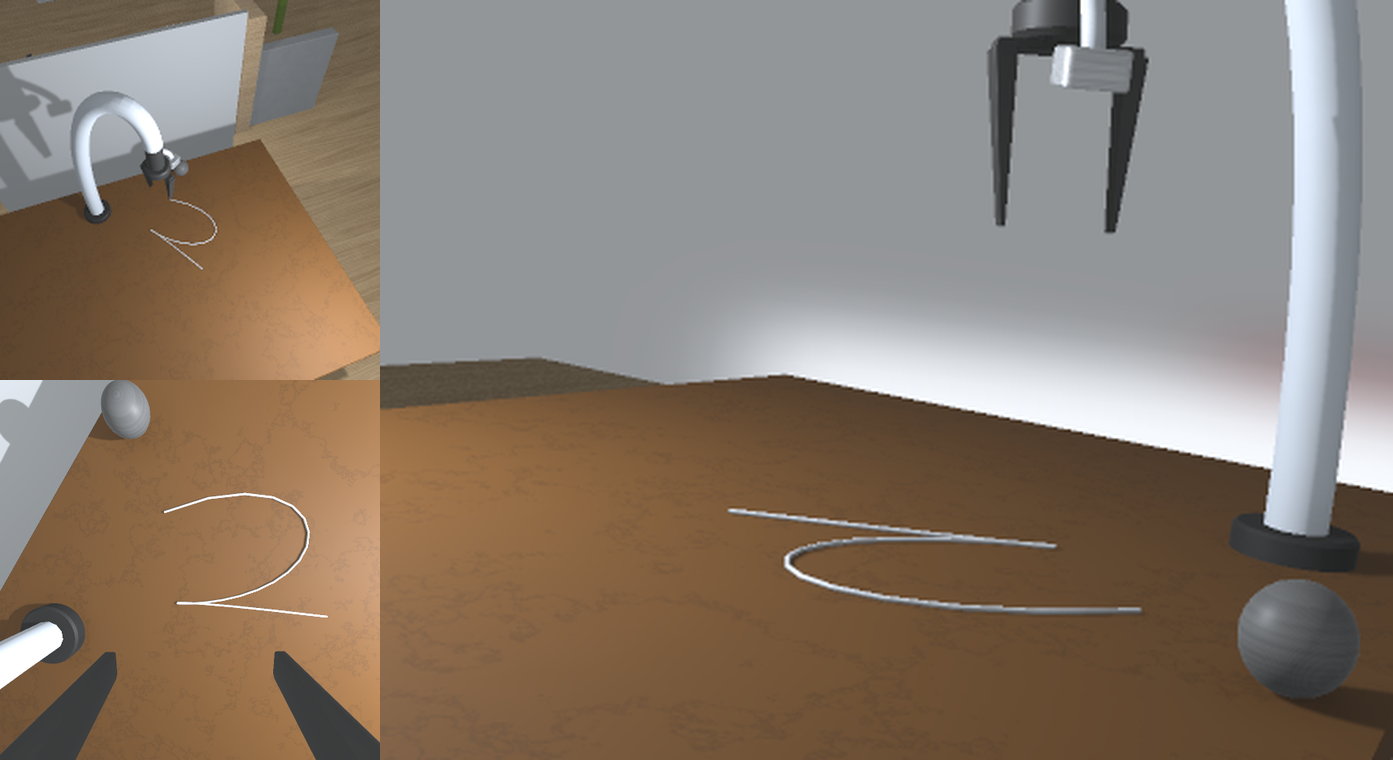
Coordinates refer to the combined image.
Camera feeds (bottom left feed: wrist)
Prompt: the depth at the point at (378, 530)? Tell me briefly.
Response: Estimated at 0.265 metres.

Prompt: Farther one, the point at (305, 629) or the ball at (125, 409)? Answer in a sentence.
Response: The point at (305, 629) is further away.

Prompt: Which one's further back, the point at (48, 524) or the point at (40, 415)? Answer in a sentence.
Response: That's the point at (40, 415).

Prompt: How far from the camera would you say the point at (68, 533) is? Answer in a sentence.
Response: It's roughly 0.300 metres from the lens.

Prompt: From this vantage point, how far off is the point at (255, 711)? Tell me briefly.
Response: Roughly 0.312 metres from the viewpoint.

